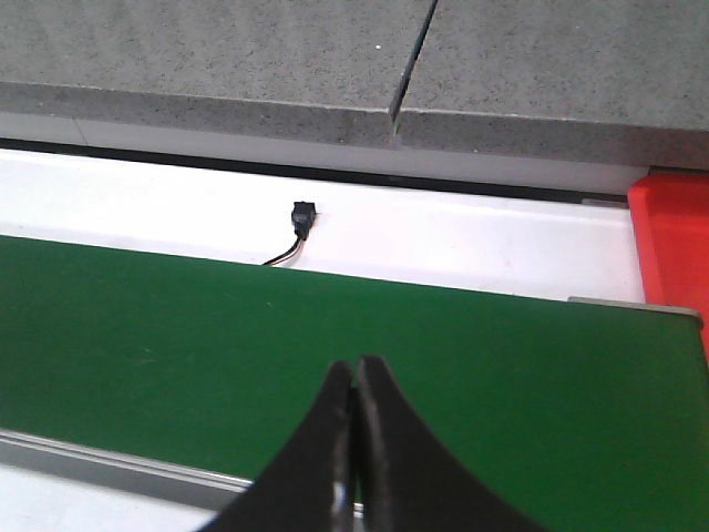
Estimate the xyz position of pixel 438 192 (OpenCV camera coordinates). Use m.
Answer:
(0.086, -0.060, 0.538)

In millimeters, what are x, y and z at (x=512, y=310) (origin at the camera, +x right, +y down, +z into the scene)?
(104, 37, 352)

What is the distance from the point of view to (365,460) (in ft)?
0.29

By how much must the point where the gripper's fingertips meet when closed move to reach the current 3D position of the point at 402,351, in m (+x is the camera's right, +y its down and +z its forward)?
(0.029, 0.029, 0.223)

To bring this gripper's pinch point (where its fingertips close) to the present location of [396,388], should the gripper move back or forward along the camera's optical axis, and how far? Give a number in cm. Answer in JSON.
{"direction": "back", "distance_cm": 2.1}

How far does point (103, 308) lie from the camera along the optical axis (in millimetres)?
382

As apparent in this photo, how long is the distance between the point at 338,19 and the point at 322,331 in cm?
38.8

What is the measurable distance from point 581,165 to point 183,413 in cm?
38.3

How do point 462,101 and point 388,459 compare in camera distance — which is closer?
point 388,459

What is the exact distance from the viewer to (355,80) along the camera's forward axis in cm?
51.1

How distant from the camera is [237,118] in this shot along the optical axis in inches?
20.55

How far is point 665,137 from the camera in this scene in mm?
431

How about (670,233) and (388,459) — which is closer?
(388,459)

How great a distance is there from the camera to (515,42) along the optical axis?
53.2cm

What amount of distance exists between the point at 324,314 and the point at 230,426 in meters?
0.09

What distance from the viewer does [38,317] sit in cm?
38.2

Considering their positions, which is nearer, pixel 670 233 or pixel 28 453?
pixel 28 453

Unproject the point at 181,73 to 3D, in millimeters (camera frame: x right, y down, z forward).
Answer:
(-168, -178, 543)

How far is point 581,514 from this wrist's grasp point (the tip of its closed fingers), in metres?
0.21

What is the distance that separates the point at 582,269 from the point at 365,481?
0.41 meters

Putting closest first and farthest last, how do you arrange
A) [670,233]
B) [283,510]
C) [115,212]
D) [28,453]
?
1. [283,510]
2. [28,453]
3. [670,233]
4. [115,212]

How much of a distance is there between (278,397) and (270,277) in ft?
0.30

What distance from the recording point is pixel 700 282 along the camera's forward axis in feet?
1.42

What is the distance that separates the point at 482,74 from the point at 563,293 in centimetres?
20.9

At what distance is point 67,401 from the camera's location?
33.4 centimetres

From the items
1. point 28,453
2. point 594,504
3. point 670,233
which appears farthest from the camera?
point 670,233

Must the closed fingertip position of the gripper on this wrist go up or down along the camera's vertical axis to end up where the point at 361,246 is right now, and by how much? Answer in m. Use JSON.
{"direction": "up", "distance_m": 0.038}
